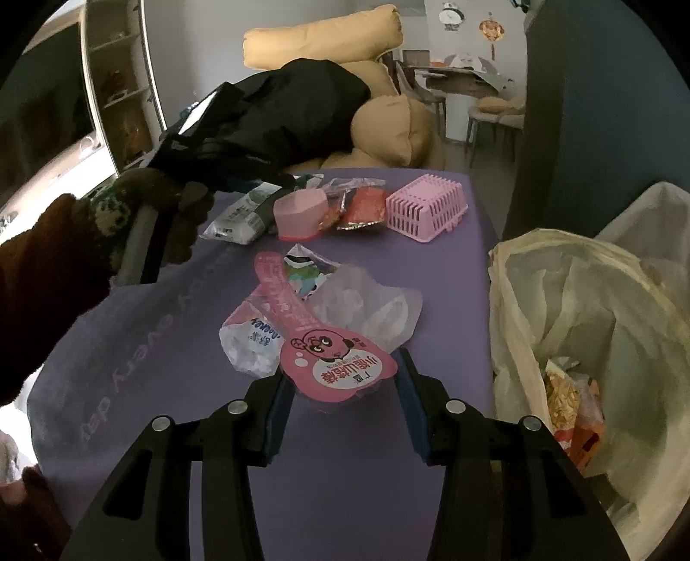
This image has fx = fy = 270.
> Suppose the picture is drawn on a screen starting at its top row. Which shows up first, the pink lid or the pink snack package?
the pink lid
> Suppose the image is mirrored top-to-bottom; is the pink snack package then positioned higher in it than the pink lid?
yes
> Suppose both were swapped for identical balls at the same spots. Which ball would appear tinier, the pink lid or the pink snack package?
the pink lid
